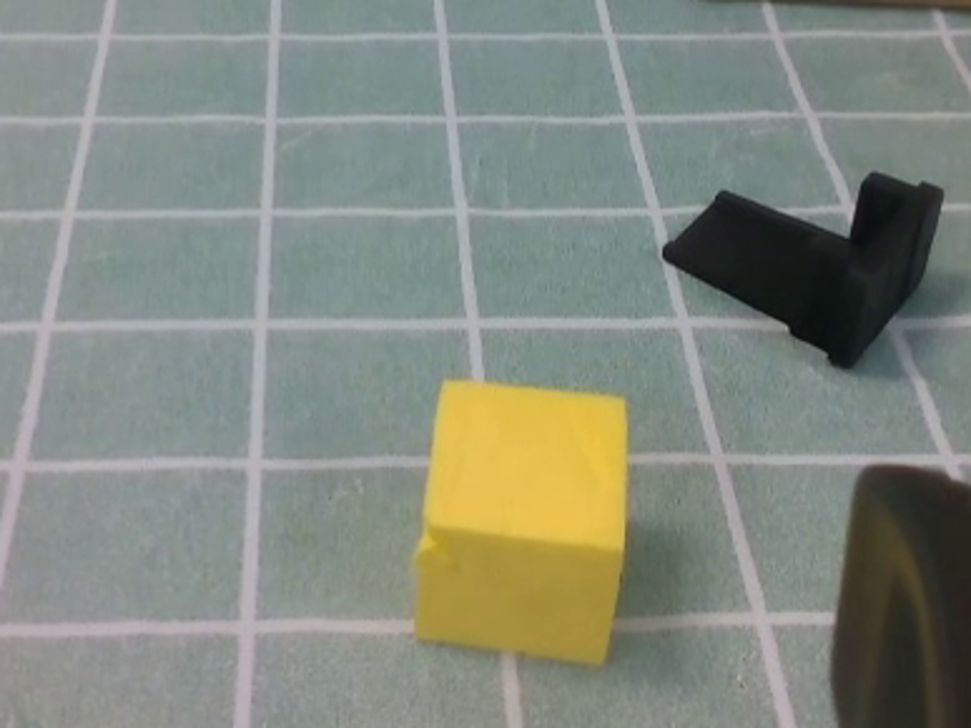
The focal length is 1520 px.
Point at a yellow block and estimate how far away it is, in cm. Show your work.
Location: (525, 518)
Opposite edges: (507, 651), (544, 390)
Size in the image = sqrt((544 - 507)**2 + (651 - 390)**2) = 264 px
Real size ~ 4.7 cm
Depth = focal length * real size / size in the image = 1520 * 4.7 / 264 = 27.1 cm
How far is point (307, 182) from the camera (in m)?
0.383
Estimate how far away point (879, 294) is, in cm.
32.9
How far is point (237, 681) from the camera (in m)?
0.274
